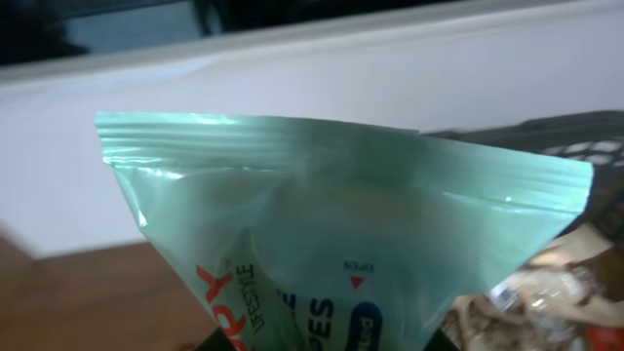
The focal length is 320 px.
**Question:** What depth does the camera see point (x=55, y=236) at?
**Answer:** Close to 64.1 cm.

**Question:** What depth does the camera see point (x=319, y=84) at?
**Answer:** Close to 48.2 cm.

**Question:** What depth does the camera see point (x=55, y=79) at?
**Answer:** Close to 44.1 cm.

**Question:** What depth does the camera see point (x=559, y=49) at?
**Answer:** Close to 47.4 cm.

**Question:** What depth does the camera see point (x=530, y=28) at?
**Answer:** Close to 46.2 cm.

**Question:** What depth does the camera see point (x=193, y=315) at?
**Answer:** Close to 56.1 cm.

